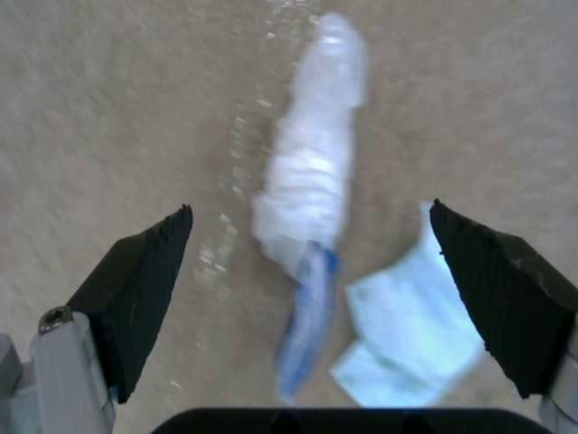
How far off is the spot at column 77, row 337 from whoever took this picture?
a: 1.4 cm
b: 3.9 cm
c: 2.3 cm
d: 6.6 cm
d
Quick check: how far is the pale blue face mask seen at column 410, row 332 from the spot at column 212, row 244?
a: 16.5 cm
b: 26.7 cm
a
What is the true 3D distance from the white crumpled plastic wad seen at column 312, row 175 to the spot at column 219, row 63?
a: 5.4 cm
b: 11.2 cm
b
Along the camera's depth axis, how much farther is the pale blue face mask seen at column 410, row 332 than the spot at column 309, row 327?
a: 6.7 cm
b: 12.5 cm
c: 3.7 cm
c
So which is further, the white crumpled plastic wad seen at column 312, row 175 or the spot at column 212, row 244?
a: the white crumpled plastic wad seen at column 312, row 175
b: the spot at column 212, row 244
b
I'd like the distance from the camera to the spot at column 219, row 63.
a: 15.2 cm
b: 24.1 cm
c: 38.3 cm
b
Find the distance between the spot at column 94, row 239 and the spot at column 472, row 197.
a: 30.7 cm
b: 14.1 cm
a
